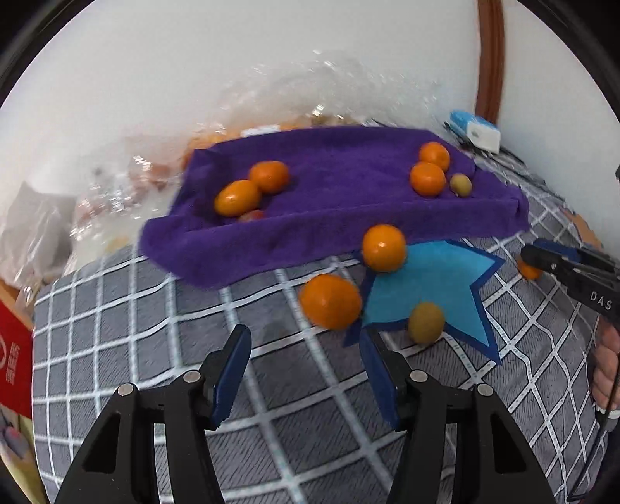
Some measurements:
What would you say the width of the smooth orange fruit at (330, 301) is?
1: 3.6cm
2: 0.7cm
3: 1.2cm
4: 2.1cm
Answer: 1
